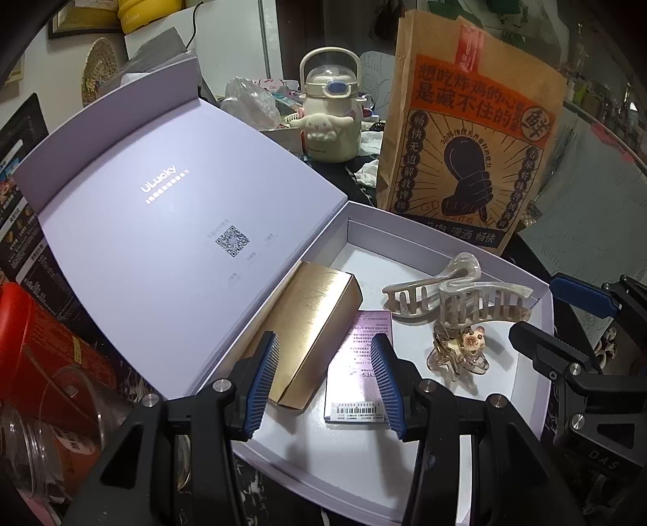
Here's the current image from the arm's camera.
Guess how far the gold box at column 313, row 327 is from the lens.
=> 15.7 centimetres
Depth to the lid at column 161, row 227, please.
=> 14.9 centimetres
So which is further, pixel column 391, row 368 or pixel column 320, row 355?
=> pixel column 320, row 355
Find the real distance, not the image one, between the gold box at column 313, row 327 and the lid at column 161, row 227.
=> 12.9 centimetres
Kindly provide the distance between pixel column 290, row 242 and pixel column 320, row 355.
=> 8.6 centimetres
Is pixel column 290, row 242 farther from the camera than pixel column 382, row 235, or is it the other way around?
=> pixel column 382, row 235
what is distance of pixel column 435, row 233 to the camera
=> 20.4 centimetres
